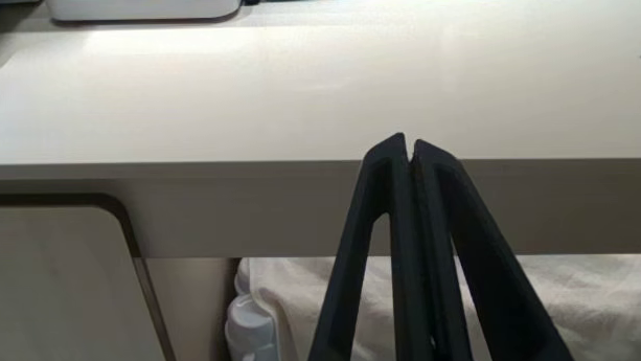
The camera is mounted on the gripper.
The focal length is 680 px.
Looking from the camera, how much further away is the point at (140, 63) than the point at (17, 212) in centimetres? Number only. 9.5
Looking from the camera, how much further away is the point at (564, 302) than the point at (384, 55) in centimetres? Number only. 17.1
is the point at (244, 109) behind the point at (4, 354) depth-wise no
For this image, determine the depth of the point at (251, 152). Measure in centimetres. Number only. 49.4
